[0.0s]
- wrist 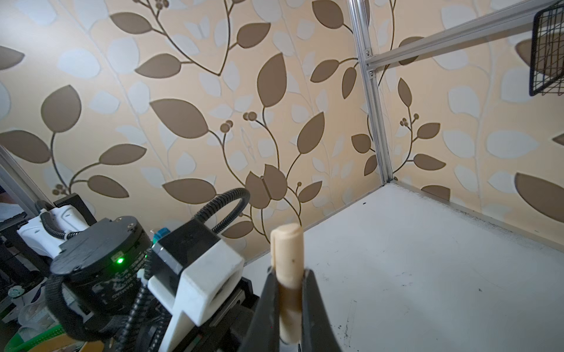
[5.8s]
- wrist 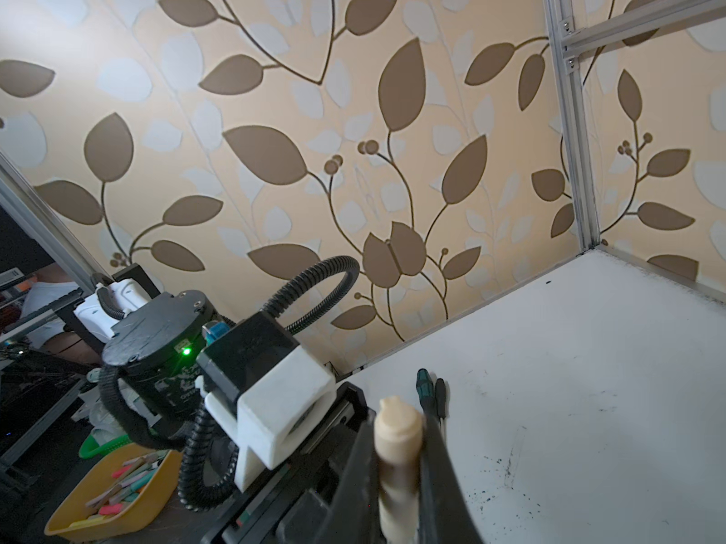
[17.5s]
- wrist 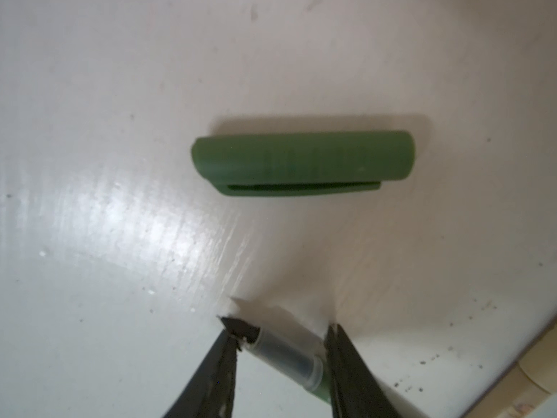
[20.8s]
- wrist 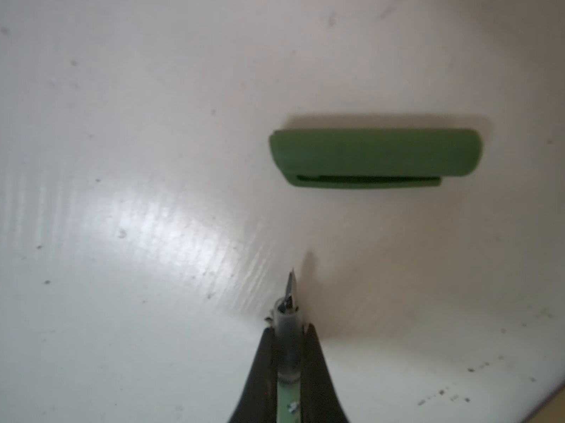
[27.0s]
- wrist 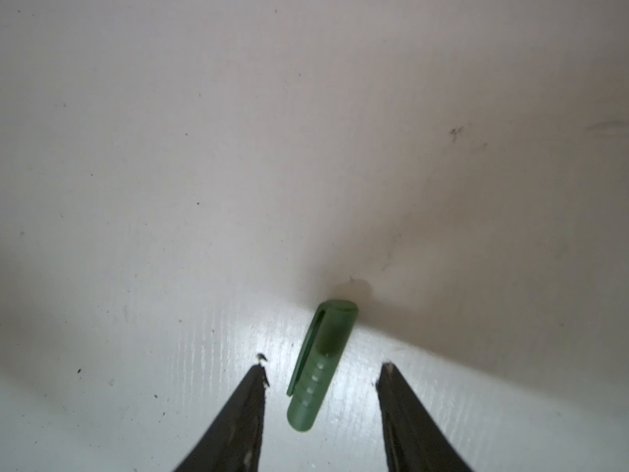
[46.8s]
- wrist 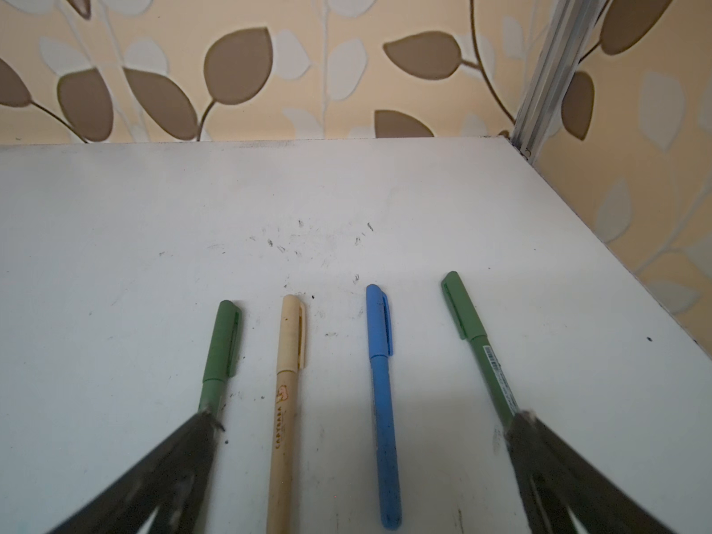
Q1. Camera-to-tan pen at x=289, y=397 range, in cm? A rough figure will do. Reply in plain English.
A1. Estimated at 18 cm.

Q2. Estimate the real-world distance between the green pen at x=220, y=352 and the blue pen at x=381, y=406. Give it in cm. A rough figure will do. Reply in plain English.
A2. My estimate is 11 cm.

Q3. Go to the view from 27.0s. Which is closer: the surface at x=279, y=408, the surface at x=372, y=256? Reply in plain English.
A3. Pretty sure it's the surface at x=372, y=256.

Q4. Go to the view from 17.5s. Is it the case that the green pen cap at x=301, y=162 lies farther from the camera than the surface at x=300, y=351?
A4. No.

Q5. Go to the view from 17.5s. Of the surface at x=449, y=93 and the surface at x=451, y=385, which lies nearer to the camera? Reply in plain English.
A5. Should be the surface at x=449, y=93.

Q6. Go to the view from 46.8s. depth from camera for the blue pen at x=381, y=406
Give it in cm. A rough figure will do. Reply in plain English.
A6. 18 cm or so.

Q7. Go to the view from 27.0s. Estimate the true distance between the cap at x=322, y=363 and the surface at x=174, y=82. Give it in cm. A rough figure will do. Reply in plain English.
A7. Just about 14 cm.

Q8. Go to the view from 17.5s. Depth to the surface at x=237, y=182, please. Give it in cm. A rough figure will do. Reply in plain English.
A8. Approximately 7 cm.

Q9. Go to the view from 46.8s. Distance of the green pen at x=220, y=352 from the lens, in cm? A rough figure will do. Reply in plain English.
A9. I'd say 20 cm.

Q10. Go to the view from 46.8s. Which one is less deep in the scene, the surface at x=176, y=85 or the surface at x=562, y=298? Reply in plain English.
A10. The surface at x=562, y=298.

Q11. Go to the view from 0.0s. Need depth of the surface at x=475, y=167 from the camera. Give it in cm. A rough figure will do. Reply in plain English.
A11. The depth is 50 cm.

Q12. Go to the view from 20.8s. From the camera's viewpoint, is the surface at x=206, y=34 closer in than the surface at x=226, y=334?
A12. Yes.

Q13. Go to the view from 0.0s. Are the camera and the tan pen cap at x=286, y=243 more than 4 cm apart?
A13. Yes.

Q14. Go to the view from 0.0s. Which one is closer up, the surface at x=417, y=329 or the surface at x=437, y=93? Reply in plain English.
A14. The surface at x=417, y=329 is closer to the camera.

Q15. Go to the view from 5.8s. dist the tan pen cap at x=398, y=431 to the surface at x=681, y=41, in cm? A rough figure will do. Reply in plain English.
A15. roughly 64 cm

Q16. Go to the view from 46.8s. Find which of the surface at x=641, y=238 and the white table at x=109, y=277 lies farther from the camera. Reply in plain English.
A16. I'd go with the surface at x=641, y=238.

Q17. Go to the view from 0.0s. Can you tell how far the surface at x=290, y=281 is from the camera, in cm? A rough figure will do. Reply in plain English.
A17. Depth: 8 cm.

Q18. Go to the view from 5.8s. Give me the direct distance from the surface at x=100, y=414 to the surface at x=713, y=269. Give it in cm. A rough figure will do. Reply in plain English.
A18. Looks like 138 cm.

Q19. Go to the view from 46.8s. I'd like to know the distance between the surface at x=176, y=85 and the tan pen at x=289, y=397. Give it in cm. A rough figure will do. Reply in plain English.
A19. My estimate is 44 cm.

